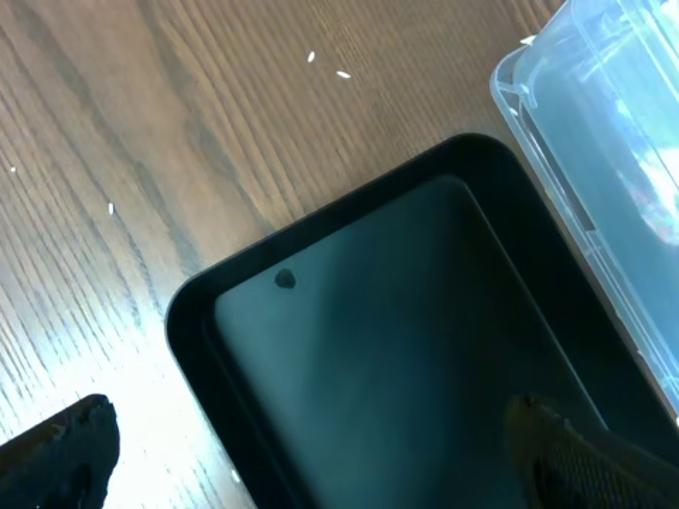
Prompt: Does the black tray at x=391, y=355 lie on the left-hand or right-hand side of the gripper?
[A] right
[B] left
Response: [A]

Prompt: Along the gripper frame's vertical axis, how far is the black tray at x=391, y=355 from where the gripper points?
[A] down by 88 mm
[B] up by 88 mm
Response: [A]

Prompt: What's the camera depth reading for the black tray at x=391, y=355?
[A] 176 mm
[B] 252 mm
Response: [B]

